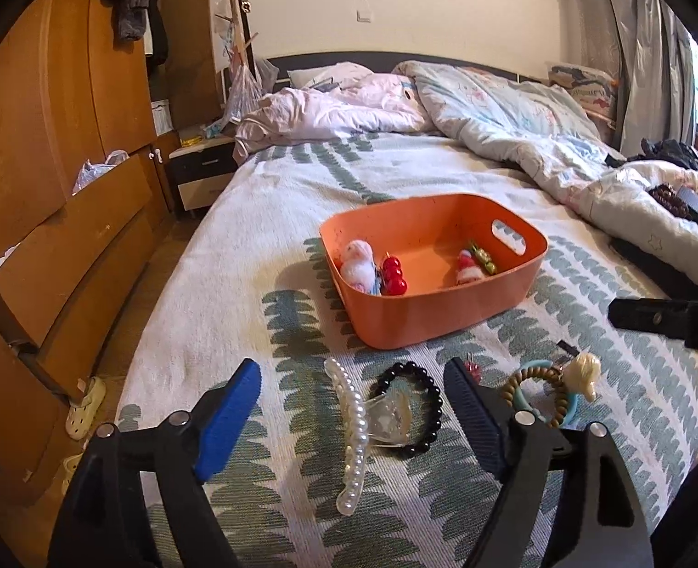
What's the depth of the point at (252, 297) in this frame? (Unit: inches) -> 10.9 inches
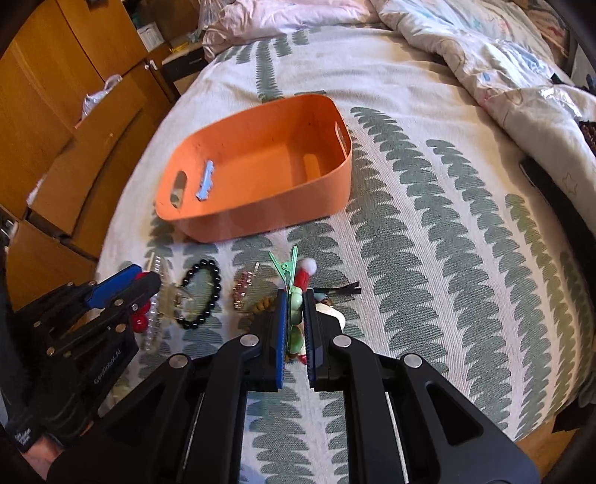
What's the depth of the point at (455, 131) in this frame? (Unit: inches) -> 9.2 inches
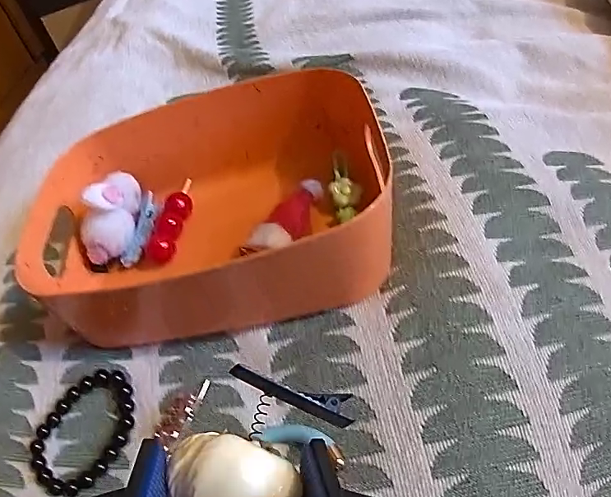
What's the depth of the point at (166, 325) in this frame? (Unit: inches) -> 9.8 inches
